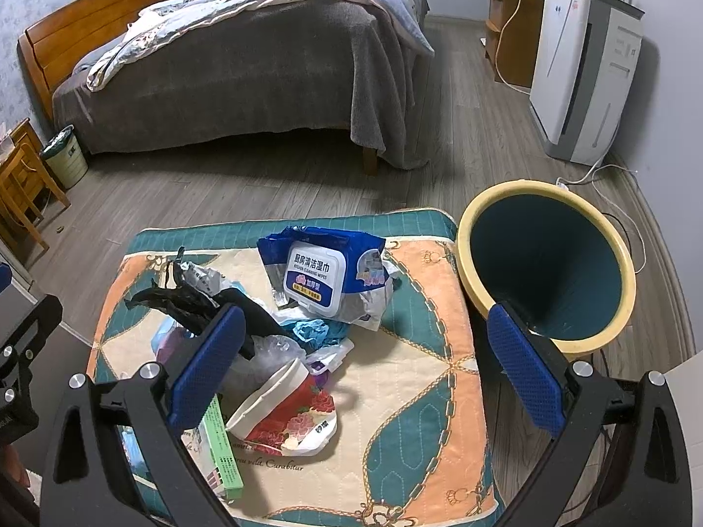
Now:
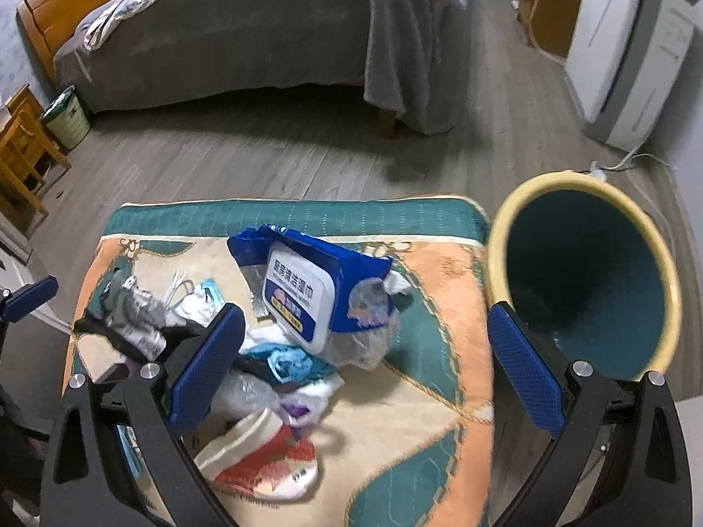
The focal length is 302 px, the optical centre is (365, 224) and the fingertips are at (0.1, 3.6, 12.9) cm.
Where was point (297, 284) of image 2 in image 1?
[315, 266]
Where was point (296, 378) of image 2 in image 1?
[316, 340]
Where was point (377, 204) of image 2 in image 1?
[369, 217]
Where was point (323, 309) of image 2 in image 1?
[337, 278]
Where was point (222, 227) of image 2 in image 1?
[243, 240]
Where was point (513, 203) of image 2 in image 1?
[476, 205]
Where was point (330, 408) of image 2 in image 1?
[344, 369]
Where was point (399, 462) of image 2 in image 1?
[405, 409]
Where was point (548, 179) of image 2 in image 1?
[508, 185]
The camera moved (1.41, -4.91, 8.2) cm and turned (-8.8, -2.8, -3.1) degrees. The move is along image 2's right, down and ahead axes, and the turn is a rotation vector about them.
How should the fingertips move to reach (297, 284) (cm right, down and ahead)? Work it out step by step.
In image 1: (315, 266)
Lens distortion: small
With the camera's turn undone = (315, 266) rotated by (8.8, 2.8, 3.1) degrees = (330, 217)
Shift in y = 217 - 284 = -67 px
Pixels from centre = 217 - 224 = -7 px
Depth = (focal length * move down - pixels from centre * move ahead) / shift = (302 * (-4.91) - (-7) * 8.2) / (-67) = (-1482.82 - (-57.4)) / (-67) = -1425.42 / (-67) = 21.3 cm
Right of the camera: about -5.0 cm
Down from the camera: about 4.3 cm
From the fingertips = (right, down, depth) - fingertips = (-5.0, 4.3, 21.3) - (0.1, 3.6, 12.9) = (-5.1, 0.7, 8.4) cm
Would the fingertips close on that exact spot? no
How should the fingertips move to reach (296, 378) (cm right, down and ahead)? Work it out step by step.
In image 1: (316, 340)
Lens distortion: too large to triangulate
Depth: about 20.0 cm
Right of the camera: about -5.2 cm
Down from the camera: about 11.4 cm
From the fingertips = (right, down, depth) - fingertips = (-5.2, 11.4, 20.0) - (0.1, 3.6, 12.9) = (-5.3, 7.8, 7.1) cm
Would the fingertips close on that exact spot? no
